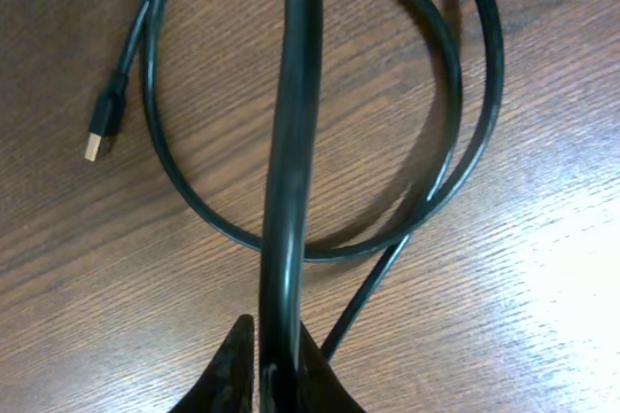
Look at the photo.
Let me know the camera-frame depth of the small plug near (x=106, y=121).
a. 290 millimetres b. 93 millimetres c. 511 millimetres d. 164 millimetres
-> d
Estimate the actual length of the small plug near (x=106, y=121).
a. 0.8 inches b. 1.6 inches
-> b
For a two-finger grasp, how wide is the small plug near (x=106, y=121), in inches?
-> 0.5 inches
